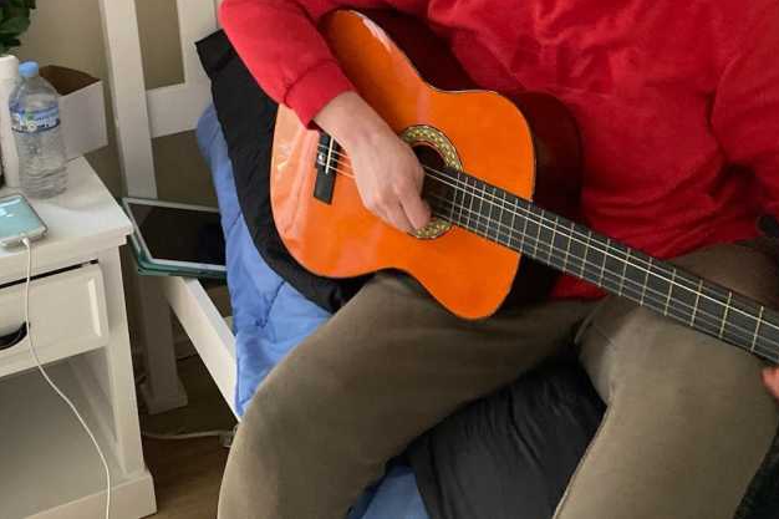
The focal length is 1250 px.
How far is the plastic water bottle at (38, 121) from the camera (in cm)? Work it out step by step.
Edges: (28, 60), (47, 198)
Actual size: about 20.7 cm
Size in the image = sqrt((47 - 28)^2 + (198 - 60)^2) = 139 px
Distance from the camera = focal length * actual size / size in the image = 1250 * 20.7 / 139 = 186.2 cm
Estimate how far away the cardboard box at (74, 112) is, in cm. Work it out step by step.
Edges: (53, 65), (84, 156)
Actual size: about 15.4 cm
Size in the image = sqrt((84 - 53)^2 + (156 - 65)^2) = 96 px
Distance from the camera = focal length * actual size / size in the image = 1250 * 15.4 / 96 = 200.5 cm
